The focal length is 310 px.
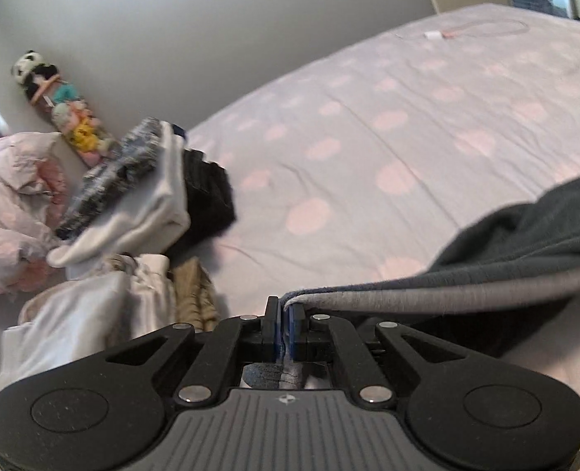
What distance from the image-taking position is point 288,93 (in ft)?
2.942

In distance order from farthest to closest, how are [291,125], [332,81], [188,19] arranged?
[188,19] → [332,81] → [291,125]

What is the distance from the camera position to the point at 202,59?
1592 mm

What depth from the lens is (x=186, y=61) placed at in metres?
1.581

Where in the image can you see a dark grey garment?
(533, 244)

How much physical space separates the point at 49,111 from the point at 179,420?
216.5 centimetres

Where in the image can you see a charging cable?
[483,31]

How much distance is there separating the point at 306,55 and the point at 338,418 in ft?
6.467

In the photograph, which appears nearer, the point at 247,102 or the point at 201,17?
the point at 247,102

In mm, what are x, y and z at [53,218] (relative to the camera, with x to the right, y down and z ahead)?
(-1228, -85, 1242)

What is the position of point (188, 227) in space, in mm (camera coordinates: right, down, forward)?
(-175, -14, 512)

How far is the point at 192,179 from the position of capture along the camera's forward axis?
518 millimetres

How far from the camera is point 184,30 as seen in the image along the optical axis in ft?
4.774

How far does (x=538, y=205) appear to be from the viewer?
255mm

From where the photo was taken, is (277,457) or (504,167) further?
(504,167)

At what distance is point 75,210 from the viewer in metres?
0.408

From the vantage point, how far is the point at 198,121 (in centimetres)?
184.3

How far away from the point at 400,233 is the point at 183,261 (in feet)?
1.236

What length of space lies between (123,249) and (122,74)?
5.691 ft
